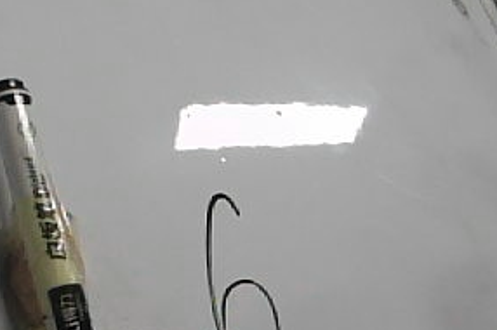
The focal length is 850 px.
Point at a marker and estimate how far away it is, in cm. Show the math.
Location: (39, 221)
Edges: (24, 256), (74, 241)
Apparent size = √((74 − 24)² + (256 − 241)²) = 52 px
Actual size ≈ 1.7 cm
Distance = focal length × actual size ÷ apparent size = 850 × 1.7 ÷ 52 = 27.8 cm
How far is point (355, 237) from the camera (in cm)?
43.5
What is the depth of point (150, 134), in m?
0.38
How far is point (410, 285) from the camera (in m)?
0.45
